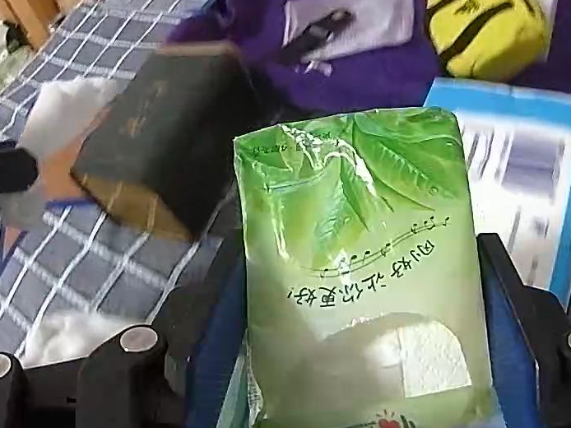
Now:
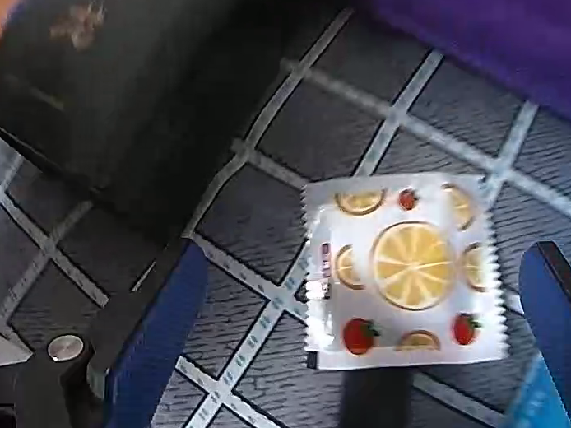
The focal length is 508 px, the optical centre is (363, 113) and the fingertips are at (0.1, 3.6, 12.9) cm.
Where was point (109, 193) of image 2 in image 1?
[157, 227]
